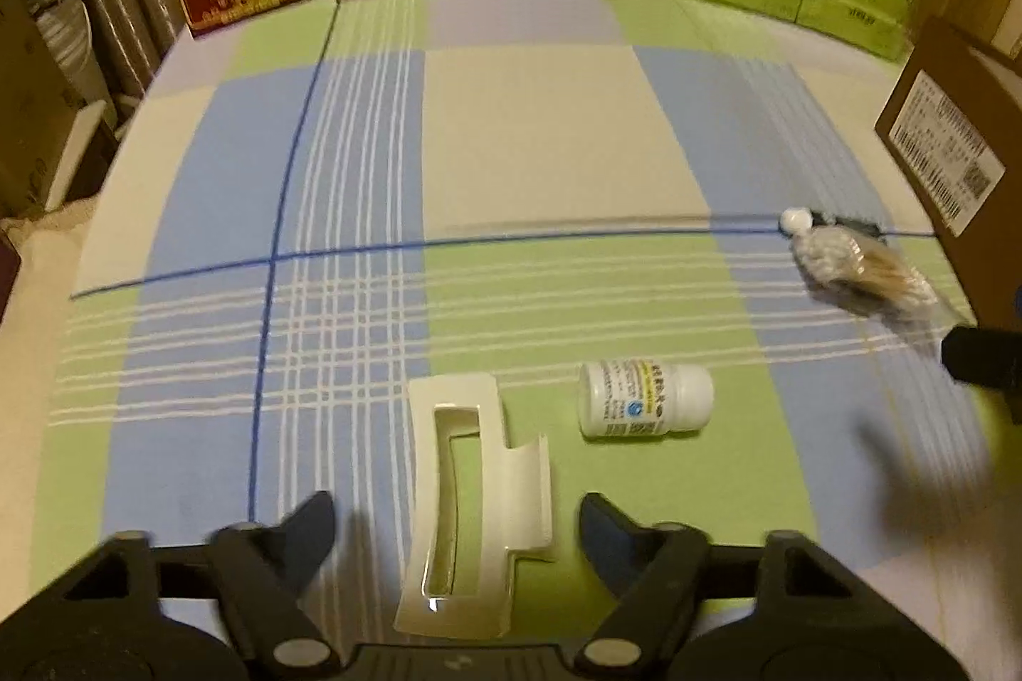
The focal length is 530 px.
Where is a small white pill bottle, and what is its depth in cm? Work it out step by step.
Location: (624, 396)
Endpoints: (645, 359), (647, 436)
Size in pixels = √((647 - 645)² + (436 - 359)²) = 77 px
Real size ≈ 2.7 cm
Distance = focal length × real size / size in pixels = 530 × 2.7 / 77 = 18.6 cm
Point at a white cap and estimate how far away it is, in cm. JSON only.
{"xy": [691, 383], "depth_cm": 17.7}
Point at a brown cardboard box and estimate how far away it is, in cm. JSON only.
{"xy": [39, 104], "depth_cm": 72.6}
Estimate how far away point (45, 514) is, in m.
0.186
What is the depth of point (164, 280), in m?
0.237
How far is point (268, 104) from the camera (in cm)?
29.2
